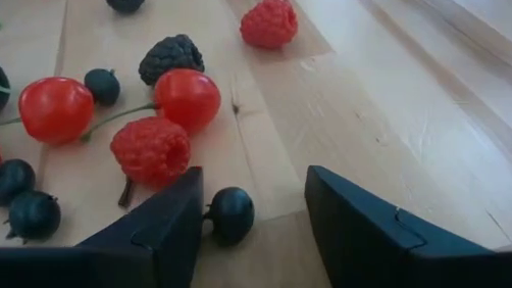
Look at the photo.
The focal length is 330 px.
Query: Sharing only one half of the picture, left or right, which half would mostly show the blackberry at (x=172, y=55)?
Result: left
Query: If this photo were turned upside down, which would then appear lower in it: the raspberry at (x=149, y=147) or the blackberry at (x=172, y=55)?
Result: the blackberry
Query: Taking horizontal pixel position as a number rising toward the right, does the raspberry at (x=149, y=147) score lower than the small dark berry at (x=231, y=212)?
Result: yes
